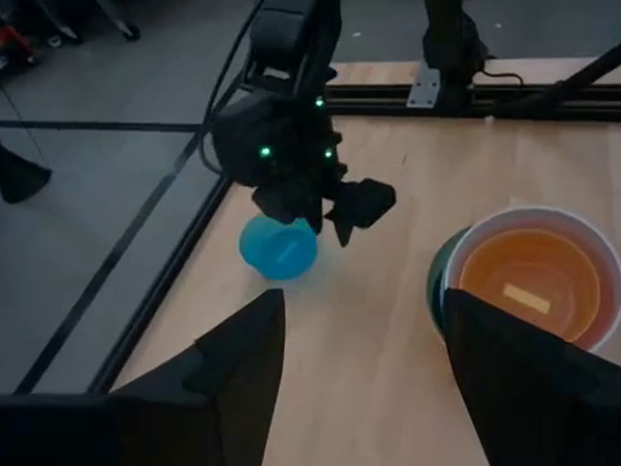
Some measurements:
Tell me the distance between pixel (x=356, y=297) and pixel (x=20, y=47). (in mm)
~3833 mm
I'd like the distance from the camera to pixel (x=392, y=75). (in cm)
~86.1 cm
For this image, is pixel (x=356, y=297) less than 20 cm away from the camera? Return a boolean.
False
